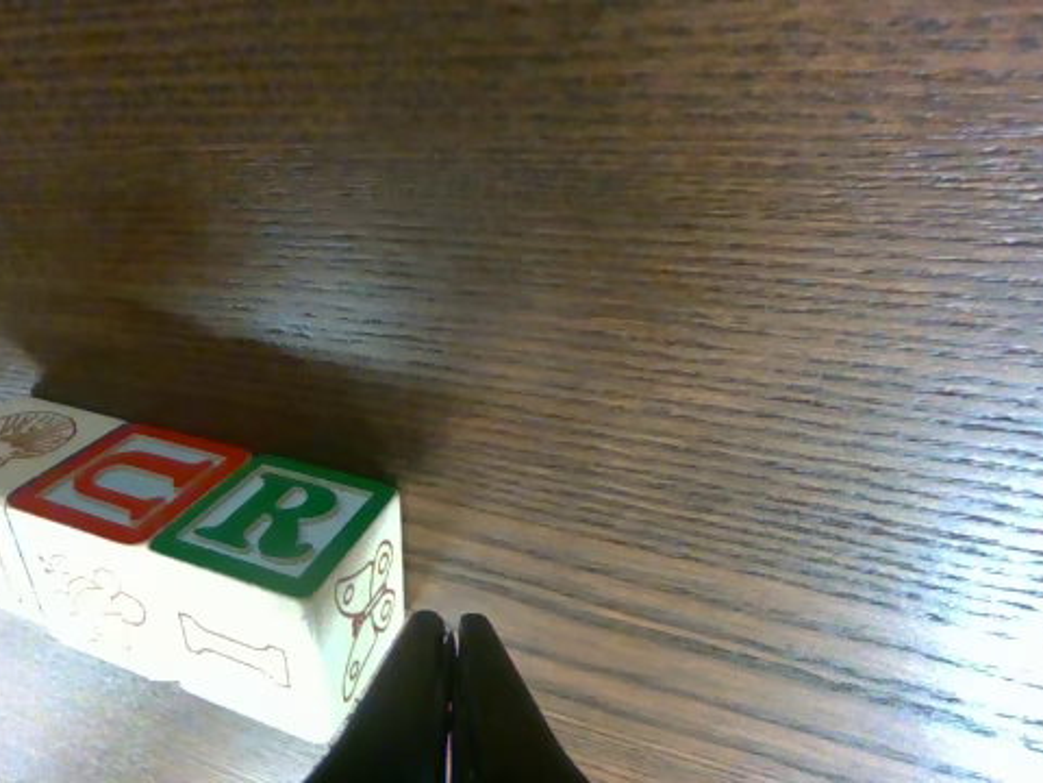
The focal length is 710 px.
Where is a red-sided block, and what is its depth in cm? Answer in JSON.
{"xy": [144, 470], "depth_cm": 12.4}
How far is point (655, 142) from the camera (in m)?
0.082
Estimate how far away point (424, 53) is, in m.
0.089
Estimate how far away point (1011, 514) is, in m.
0.084
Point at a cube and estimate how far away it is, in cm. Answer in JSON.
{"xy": [281, 573], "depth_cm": 10.1}
